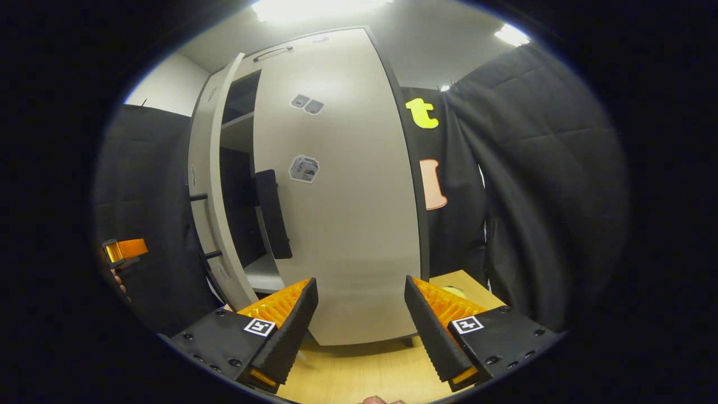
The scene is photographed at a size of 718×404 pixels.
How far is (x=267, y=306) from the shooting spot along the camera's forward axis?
3.43 inches

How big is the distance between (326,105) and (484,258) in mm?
1148

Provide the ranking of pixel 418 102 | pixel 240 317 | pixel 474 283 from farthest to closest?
pixel 418 102, pixel 474 283, pixel 240 317

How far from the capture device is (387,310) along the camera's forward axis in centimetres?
26.6

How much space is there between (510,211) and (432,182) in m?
0.476

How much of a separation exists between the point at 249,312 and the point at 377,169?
9.24 inches

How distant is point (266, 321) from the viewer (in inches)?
2.55

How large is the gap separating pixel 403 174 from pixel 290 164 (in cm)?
16.2

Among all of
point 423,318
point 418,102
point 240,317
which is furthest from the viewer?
point 418,102

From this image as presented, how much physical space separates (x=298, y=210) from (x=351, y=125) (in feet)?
0.514

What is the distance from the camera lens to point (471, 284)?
24.86 inches

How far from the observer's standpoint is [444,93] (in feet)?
3.130

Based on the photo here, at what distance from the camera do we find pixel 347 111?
233 mm

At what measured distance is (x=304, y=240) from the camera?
0.242m

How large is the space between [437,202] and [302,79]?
90.6 centimetres

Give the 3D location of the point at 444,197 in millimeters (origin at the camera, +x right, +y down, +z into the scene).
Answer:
(476, -59, 932)

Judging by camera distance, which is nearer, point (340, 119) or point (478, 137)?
point (340, 119)

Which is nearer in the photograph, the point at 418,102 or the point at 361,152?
the point at 361,152

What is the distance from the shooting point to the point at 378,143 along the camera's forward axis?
24.4 cm

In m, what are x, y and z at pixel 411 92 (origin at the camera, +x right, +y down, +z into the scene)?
(0.354, -0.889, 0.971)

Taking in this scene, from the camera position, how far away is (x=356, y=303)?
260 millimetres

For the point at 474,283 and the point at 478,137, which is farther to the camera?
the point at 478,137

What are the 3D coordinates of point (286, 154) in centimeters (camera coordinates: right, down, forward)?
(-10.2, -8.3, 22.7)
